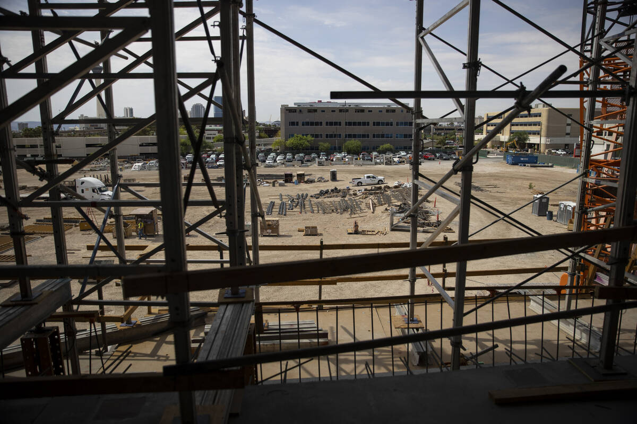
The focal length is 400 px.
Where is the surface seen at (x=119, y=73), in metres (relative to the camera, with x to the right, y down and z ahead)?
(-2.83, -1.98, 5.67)

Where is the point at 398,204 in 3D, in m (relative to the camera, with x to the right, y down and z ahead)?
(5.73, -0.51, 28.56)

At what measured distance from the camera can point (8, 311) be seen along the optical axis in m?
3.88

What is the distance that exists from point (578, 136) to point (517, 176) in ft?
124

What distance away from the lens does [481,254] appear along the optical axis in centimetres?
240

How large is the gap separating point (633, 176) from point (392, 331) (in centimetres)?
562

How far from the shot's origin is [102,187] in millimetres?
30453

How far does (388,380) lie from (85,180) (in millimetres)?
31985

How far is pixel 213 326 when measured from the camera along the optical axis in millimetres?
3492

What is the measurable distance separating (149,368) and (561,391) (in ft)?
19.9

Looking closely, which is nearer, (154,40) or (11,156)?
(154,40)

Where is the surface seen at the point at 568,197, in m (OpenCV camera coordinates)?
(20.20, -1.14, 32.19)

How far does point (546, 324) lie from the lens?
27.1 feet

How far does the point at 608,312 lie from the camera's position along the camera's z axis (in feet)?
11.5

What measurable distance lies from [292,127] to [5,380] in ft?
255

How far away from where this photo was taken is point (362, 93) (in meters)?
3.75

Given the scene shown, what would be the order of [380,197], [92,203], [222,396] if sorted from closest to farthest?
[222,396], [92,203], [380,197]

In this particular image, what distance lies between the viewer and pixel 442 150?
3000 inches

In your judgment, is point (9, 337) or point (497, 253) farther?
point (9, 337)

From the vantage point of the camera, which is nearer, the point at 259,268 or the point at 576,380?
the point at 259,268

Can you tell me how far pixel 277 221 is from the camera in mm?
21844

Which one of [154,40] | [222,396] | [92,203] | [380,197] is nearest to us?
[154,40]

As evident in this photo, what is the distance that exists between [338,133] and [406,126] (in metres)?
13.3
